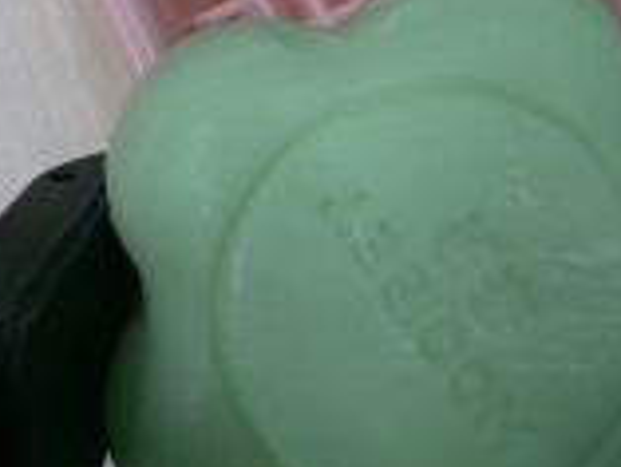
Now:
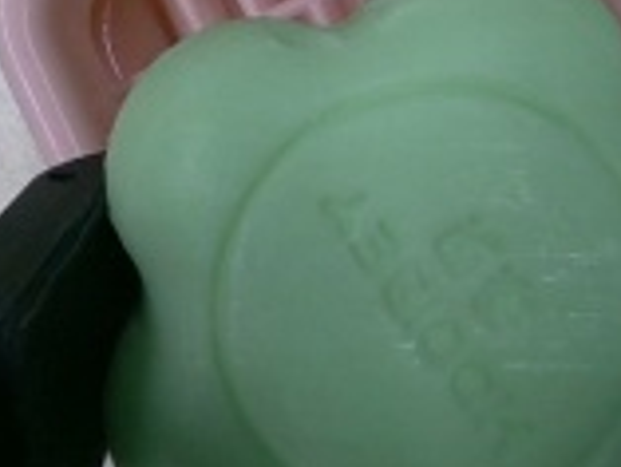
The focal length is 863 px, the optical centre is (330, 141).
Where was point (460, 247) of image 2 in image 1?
moved
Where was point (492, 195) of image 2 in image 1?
moved
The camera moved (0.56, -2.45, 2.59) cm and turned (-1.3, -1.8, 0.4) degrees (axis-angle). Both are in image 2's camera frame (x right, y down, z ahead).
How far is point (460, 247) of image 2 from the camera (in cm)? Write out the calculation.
In image 1: it moved, so can't triangulate
Estimated depth ~ 6.8 cm
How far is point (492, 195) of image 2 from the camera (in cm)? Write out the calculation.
In image 1: it moved, so can't triangulate
Estimated depth ~ 6.8 cm
